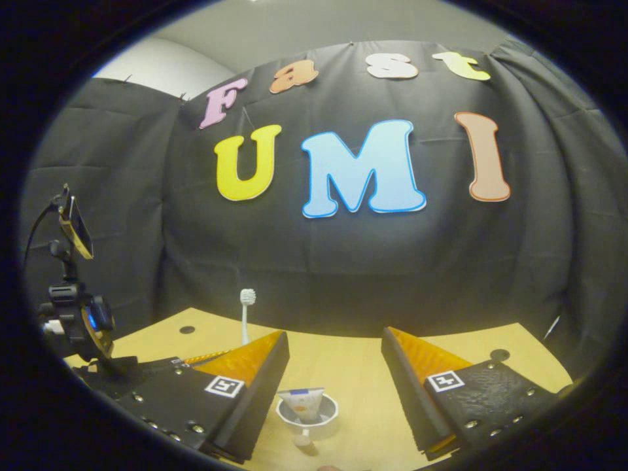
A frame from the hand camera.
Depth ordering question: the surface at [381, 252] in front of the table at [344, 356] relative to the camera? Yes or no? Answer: no
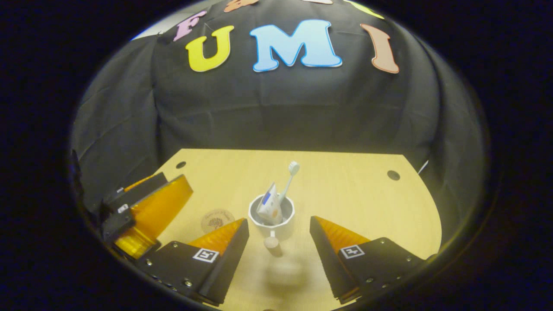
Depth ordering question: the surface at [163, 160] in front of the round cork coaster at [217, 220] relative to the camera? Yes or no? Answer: no
